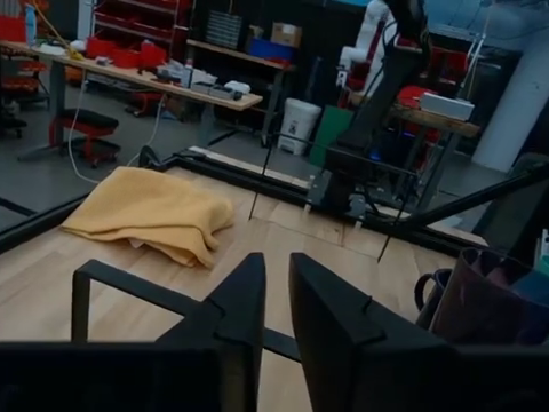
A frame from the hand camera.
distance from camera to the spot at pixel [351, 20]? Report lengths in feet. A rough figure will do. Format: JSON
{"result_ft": 15}

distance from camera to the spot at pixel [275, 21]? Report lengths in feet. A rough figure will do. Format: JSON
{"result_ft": 16}

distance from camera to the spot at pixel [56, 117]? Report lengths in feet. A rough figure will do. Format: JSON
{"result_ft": 9}

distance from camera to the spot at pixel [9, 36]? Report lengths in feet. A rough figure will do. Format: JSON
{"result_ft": 8}

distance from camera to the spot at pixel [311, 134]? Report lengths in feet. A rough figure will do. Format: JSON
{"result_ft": 16}

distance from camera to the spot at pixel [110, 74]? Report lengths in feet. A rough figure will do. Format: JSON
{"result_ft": 7}

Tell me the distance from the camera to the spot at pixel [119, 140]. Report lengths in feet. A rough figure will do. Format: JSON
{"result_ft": 11}

